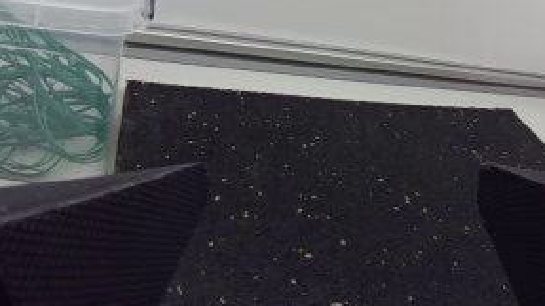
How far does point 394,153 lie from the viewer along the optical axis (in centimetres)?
48.9

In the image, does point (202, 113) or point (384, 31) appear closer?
point (202, 113)

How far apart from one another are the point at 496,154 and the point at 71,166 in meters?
0.509

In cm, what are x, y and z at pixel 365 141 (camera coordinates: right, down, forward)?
(10.8, -1.2, 49.7)

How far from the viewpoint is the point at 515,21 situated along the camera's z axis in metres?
0.703

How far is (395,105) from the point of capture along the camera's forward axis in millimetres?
586

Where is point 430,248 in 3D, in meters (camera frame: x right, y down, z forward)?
(0.140, 0.092, 0.372)

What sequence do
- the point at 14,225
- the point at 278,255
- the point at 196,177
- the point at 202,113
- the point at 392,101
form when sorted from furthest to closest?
the point at 392,101 → the point at 202,113 → the point at 278,255 → the point at 196,177 → the point at 14,225

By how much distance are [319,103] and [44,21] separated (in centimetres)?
37.1

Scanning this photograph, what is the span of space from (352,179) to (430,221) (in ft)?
0.295

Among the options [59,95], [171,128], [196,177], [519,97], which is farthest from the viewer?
[519,97]

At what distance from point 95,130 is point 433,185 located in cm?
34.4

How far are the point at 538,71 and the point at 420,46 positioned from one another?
1.115 ft

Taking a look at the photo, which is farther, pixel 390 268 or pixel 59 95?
pixel 390 268

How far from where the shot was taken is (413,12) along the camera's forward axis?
0.649 m

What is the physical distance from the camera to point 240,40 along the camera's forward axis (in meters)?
0.593

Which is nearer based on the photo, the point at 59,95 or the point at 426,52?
the point at 59,95

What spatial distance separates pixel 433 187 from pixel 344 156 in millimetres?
104

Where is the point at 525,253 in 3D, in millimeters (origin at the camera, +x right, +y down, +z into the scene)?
(51, 24, 78)

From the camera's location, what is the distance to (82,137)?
0.316 meters

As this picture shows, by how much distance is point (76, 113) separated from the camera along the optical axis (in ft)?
0.981

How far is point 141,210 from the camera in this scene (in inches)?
3.27

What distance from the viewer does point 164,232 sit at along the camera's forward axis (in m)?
0.094
